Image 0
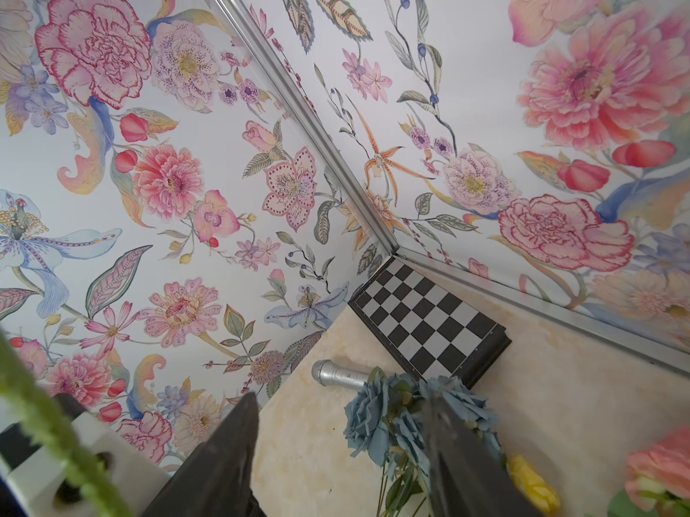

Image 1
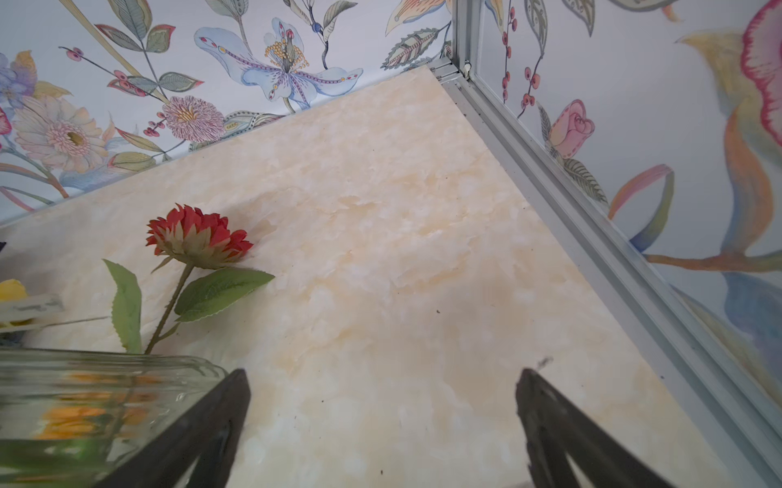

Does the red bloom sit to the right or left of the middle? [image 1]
left
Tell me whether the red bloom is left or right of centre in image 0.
right
